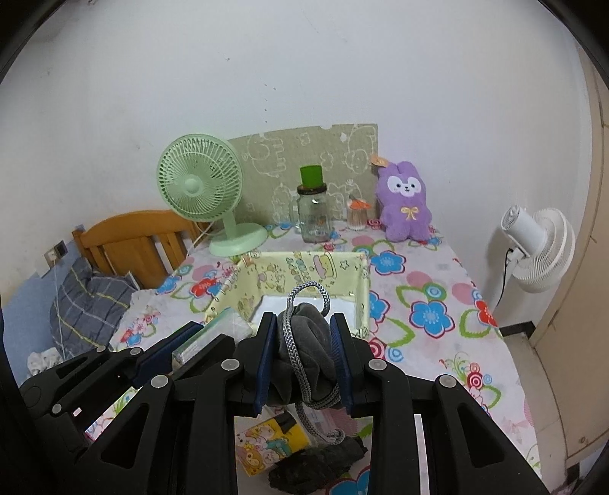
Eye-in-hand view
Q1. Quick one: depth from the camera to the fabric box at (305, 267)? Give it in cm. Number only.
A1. 37.1

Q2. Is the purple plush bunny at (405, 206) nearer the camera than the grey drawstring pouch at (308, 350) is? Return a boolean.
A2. false

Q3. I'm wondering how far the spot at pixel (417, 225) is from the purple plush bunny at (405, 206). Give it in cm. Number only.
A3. 5.6

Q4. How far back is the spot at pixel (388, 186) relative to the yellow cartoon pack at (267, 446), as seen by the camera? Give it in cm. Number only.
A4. 37.3

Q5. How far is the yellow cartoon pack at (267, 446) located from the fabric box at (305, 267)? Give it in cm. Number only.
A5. 26.3

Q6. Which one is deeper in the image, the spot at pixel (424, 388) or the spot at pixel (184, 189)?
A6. spot at pixel (184, 189)

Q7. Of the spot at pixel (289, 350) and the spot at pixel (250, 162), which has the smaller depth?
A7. spot at pixel (289, 350)

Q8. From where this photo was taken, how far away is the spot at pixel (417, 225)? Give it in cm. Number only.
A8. 52.0

